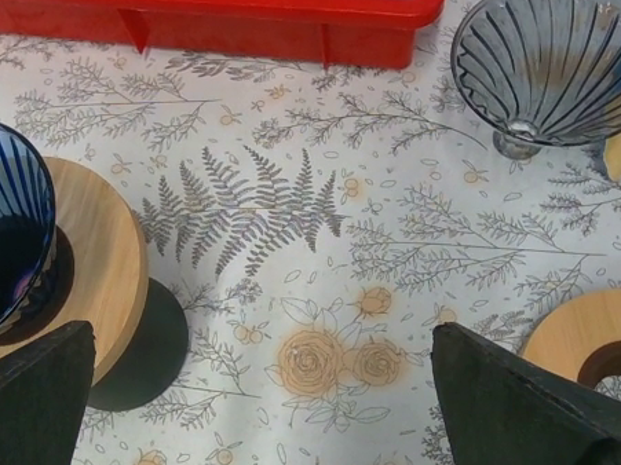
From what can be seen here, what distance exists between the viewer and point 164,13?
0.419 m

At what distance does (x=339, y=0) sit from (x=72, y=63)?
0.233 meters

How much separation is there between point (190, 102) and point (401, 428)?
276 mm

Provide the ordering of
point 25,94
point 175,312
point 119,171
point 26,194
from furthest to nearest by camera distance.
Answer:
point 25,94 > point 119,171 > point 175,312 > point 26,194

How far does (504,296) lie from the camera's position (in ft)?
1.227

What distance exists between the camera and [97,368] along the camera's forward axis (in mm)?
229

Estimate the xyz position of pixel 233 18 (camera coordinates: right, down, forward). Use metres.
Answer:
(-0.054, -0.146, 0.412)

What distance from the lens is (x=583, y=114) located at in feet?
1.216

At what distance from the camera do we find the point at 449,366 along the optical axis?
13.7 cm

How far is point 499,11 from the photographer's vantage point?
14.30 inches

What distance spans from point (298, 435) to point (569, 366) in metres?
0.157

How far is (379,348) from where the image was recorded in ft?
1.207

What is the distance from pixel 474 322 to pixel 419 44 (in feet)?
0.687

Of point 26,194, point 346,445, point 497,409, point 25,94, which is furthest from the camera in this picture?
point 25,94

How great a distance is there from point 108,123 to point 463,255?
10.90 inches

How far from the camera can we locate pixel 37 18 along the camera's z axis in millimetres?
458

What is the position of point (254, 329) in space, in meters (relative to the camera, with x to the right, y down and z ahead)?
(-0.037, 0.062, 0.378)

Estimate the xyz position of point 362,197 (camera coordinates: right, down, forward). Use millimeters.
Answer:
(34, -23, 407)

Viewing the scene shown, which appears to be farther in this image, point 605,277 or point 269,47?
point 269,47

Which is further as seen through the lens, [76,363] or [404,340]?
[404,340]

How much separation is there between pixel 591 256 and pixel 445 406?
27.9cm

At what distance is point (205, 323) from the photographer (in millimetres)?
382
